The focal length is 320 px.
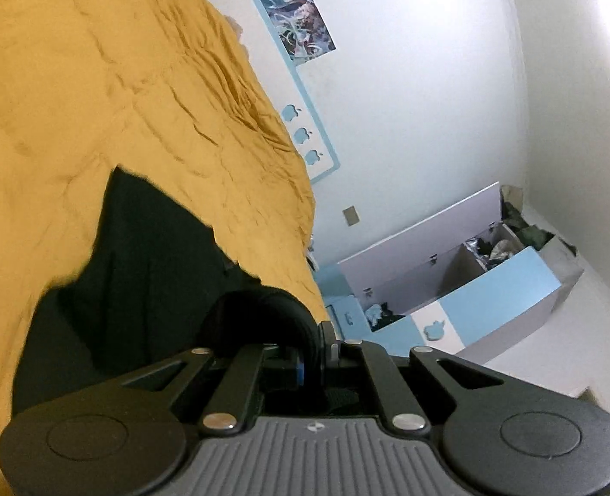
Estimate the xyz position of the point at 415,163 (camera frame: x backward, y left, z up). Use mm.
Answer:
(-2246, -816, 631)

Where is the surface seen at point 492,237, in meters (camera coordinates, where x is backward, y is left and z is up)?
(-2.203, -1.451, 0.085)

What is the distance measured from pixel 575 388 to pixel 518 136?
2.11 metres

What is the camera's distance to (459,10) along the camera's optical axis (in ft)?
5.06

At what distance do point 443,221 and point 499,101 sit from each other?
111.2 centimetres

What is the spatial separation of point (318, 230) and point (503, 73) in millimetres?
1951

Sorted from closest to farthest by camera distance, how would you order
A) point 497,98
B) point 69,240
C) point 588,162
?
point 69,240 → point 588,162 → point 497,98

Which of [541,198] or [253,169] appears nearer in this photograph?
[253,169]

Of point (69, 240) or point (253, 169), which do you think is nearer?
point (69, 240)

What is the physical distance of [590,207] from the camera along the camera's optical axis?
172.7 centimetres

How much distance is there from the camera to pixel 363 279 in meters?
2.29

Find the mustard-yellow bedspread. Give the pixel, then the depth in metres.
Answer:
[98, 106], 0.334 metres

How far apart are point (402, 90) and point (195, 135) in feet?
5.33

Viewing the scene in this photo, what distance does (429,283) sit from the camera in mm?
2482

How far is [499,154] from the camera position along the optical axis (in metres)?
2.29

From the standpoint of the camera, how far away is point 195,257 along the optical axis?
0.43m

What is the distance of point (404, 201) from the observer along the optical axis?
2.45 metres

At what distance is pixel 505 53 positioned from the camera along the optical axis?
1.73 m
